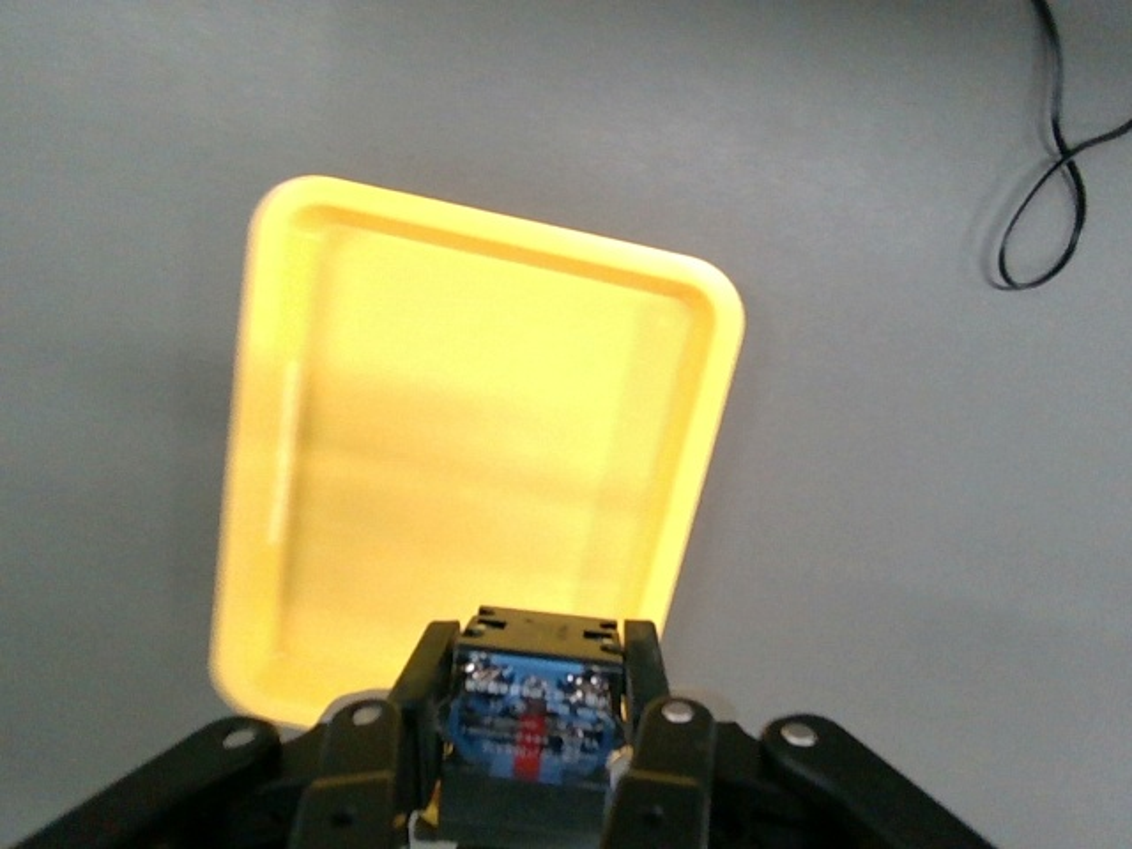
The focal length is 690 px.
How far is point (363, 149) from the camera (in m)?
0.377
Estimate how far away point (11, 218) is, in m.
0.388
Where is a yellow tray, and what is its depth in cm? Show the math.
Pixel: (478, 398)
Edge pixels: (230, 434), (688, 530)
Size in the image = sqrt((688 - 230)^2 + (530 - 434)^2) = 468 px
Physical size: about 26.9 cm
Depth = focal length * physical size / size in the image = 690 * 26.9 / 468 = 39.7 cm
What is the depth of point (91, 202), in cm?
38.5
